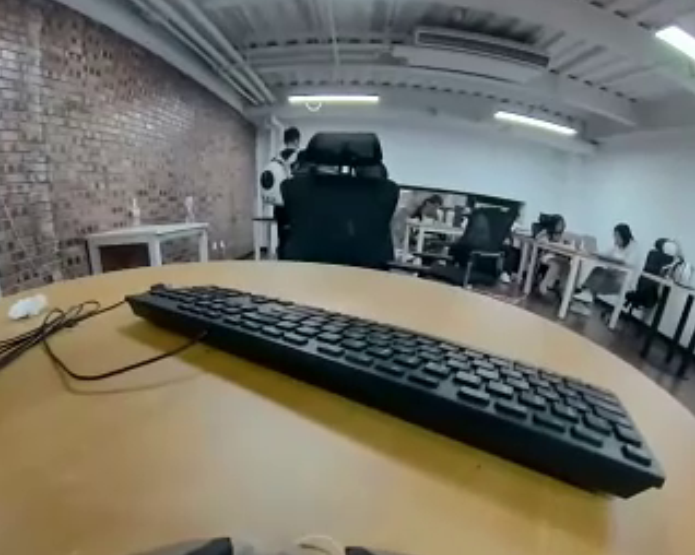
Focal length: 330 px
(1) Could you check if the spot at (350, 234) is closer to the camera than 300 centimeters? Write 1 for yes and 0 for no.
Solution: 1
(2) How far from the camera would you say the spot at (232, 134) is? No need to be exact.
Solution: 470 centimeters
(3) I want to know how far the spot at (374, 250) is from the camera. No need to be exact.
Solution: 159 centimeters
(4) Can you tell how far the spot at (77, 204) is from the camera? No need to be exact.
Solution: 184 centimeters
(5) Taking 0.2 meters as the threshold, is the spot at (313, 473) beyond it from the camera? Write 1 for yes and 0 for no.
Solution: 0
